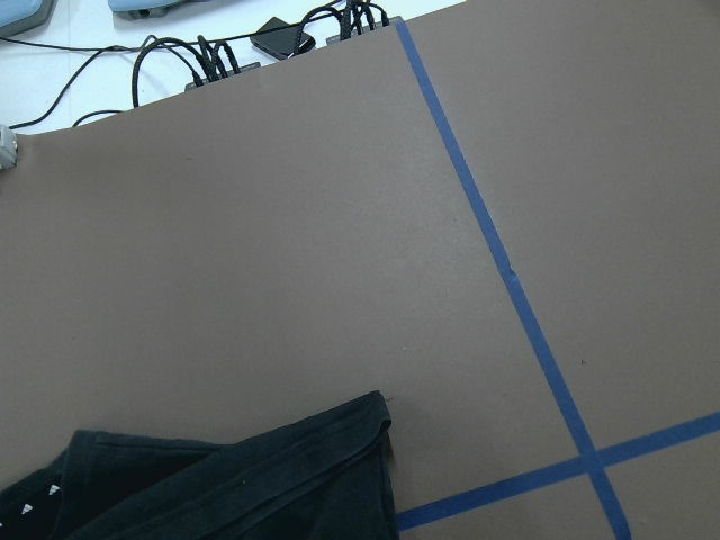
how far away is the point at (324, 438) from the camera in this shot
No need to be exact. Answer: approximately 0.33 m
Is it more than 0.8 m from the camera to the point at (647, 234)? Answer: nope
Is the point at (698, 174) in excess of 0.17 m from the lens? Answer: yep
